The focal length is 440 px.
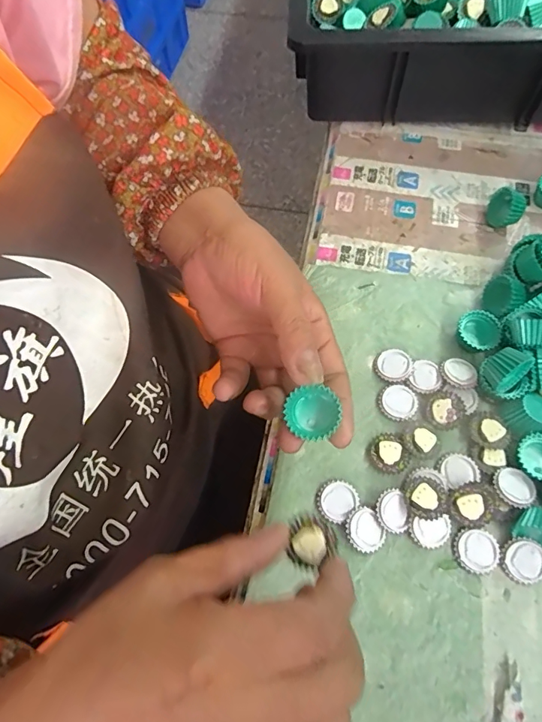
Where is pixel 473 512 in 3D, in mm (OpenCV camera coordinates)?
(131, 98, 287)

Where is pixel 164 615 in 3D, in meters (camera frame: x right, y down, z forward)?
(-0.044, 0.104, 0.182)

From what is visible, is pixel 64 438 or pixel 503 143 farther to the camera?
pixel 503 143

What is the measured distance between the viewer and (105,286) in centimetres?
26.7

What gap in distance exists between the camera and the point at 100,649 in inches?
6.85

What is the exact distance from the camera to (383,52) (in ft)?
1.202

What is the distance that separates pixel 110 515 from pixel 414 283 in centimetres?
28.8

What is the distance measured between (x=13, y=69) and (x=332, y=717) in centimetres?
30.8

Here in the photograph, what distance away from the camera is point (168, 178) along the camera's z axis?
0.296m

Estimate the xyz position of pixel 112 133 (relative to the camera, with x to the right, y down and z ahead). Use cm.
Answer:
(-11.1, -15.9, 31.0)

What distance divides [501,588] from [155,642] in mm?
224

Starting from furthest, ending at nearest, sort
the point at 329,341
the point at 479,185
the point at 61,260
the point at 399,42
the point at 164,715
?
1. the point at 479,185
2. the point at 399,42
3. the point at 329,341
4. the point at 61,260
5. the point at 164,715

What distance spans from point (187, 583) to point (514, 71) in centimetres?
46.0

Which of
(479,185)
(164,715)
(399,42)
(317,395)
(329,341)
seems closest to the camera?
(164,715)

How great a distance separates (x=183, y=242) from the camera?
11.51 inches

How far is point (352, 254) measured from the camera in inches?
15.25

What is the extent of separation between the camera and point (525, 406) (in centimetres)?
31.0

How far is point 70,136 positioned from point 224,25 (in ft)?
6.548

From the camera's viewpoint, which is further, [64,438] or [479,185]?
[479,185]

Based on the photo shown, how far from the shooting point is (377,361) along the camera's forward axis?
341mm

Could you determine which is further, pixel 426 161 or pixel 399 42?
pixel 426 161

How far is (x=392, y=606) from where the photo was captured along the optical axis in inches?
11.01

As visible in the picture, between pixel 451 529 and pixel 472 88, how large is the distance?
0.391m
